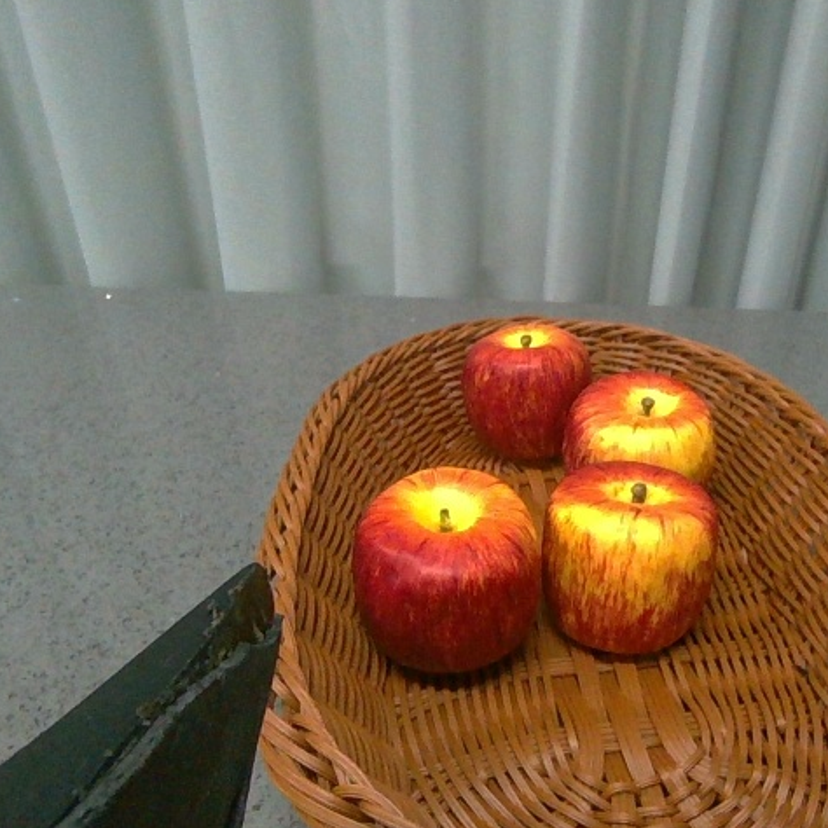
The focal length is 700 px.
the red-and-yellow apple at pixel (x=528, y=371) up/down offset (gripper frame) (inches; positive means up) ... -3
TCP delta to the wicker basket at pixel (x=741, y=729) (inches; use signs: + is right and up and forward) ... [3, -6, 3]
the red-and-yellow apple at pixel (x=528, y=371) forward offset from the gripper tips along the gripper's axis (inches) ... 9
